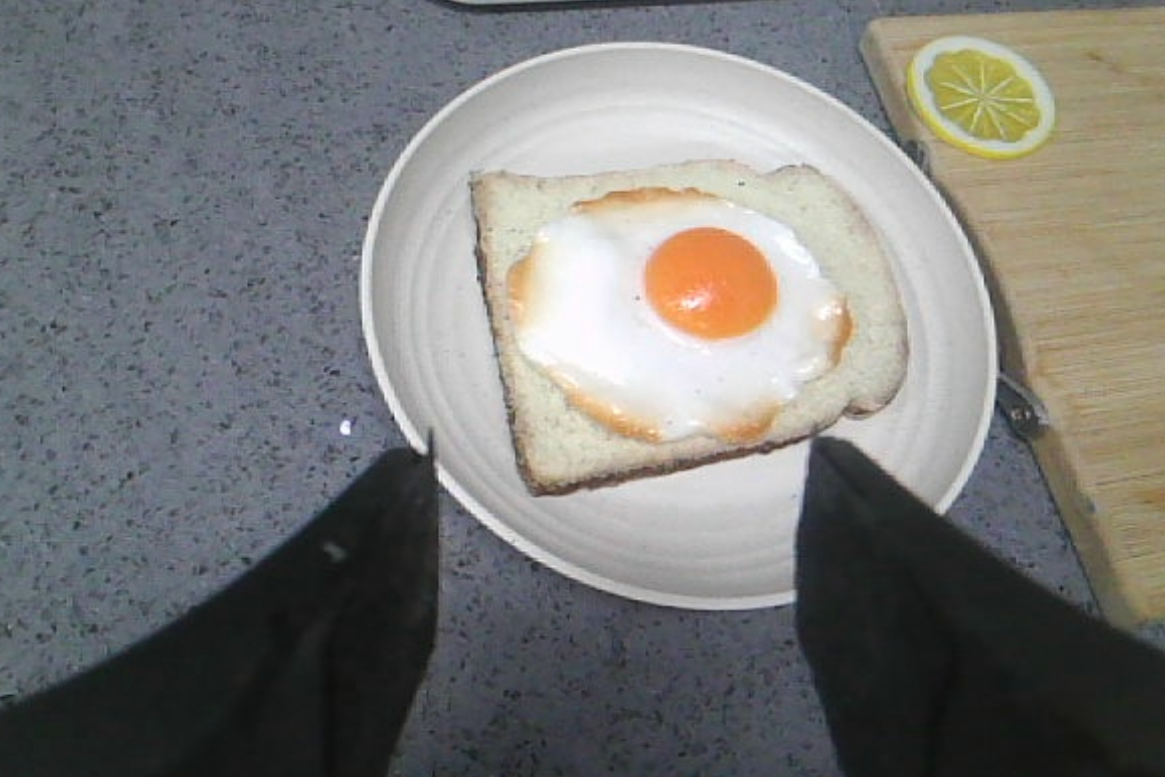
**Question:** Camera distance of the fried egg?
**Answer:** Roughly 298 mm from the viewpoint.

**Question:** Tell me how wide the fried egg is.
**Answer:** Looks like 89 mm.

